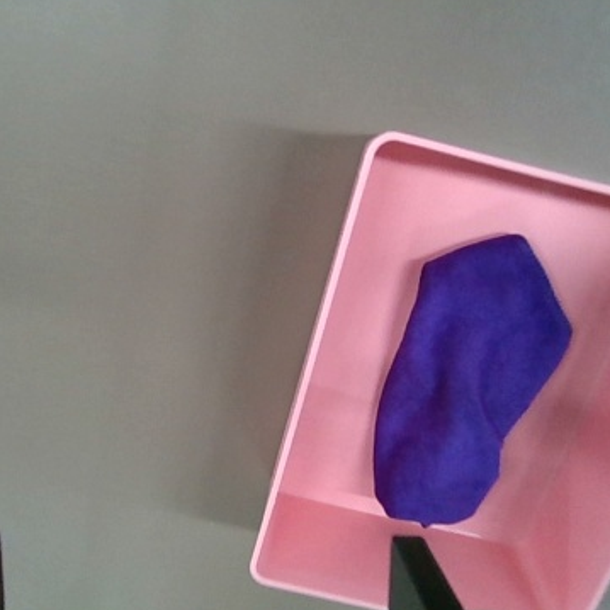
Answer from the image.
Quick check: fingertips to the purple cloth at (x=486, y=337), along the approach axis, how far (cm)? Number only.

30.8

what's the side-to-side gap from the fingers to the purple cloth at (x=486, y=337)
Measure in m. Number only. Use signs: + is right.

0.186

